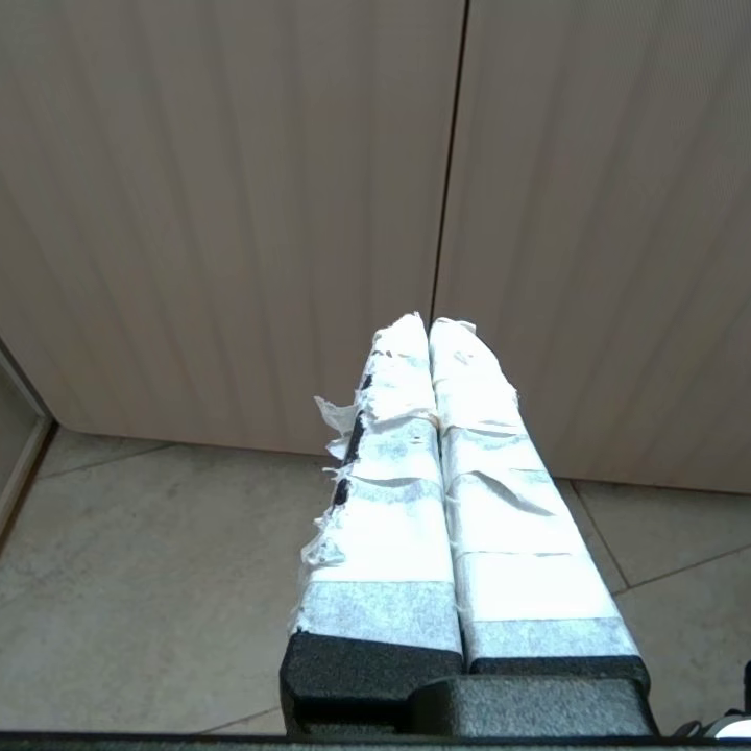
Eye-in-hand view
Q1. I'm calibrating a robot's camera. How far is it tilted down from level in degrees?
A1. about 53°

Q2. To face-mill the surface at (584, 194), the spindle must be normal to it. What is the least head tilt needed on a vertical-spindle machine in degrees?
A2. about 89°

